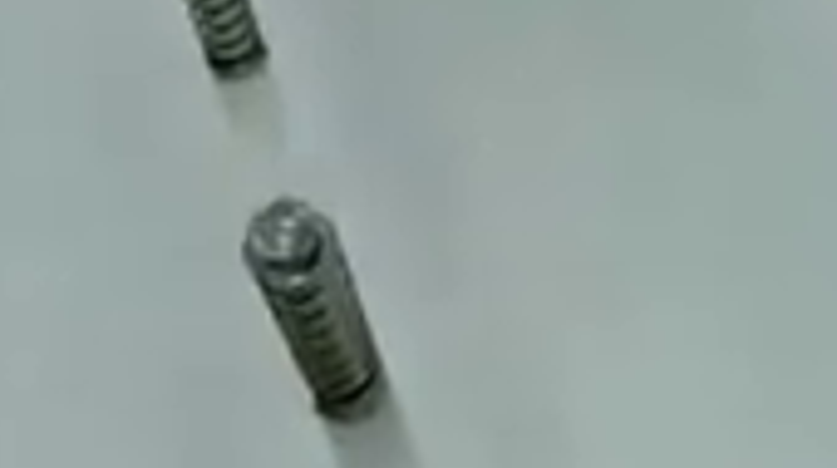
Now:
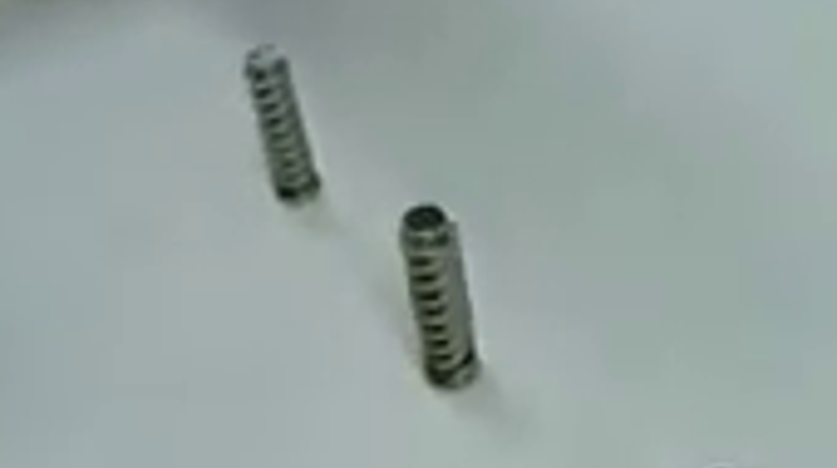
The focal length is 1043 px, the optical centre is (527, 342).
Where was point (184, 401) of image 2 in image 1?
[27, 345]
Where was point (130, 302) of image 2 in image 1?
[8, 184]
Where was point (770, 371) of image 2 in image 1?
out of view
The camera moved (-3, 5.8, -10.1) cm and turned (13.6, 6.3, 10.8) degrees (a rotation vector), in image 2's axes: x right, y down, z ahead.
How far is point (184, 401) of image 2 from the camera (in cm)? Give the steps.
Match in image 1: (27, 345)
Lens distortion: too large to triangulate
Estimated depth ~ 30.3 cm
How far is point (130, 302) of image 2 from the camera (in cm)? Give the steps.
Match in image 1: (8, 184)
Lens distortion: too large to triangulate
Estimated depth ~ 33.4 cm
